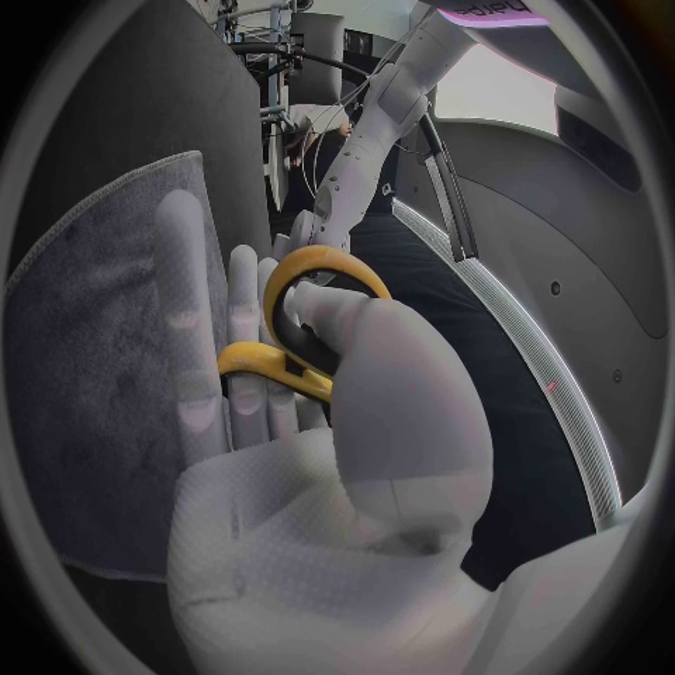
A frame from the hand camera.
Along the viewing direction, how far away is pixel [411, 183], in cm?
Pixel [411, 183] lies at roughly 189.7 centimetres from the camera.

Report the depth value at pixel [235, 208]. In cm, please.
Seen from the camera, pixel [235, 208] lies at a depth of 30.6 centimetres.

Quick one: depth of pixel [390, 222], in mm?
Relative to the camera, pixel [390, 222] sits at a depth of 2132 millimetres.

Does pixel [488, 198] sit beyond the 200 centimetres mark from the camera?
No.

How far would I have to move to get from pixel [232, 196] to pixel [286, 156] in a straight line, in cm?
Taking depth into account, pixel [232, 196] and pixel [286, 156] are 167.5 centimetres apart.

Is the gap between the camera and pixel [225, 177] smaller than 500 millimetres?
Yes.

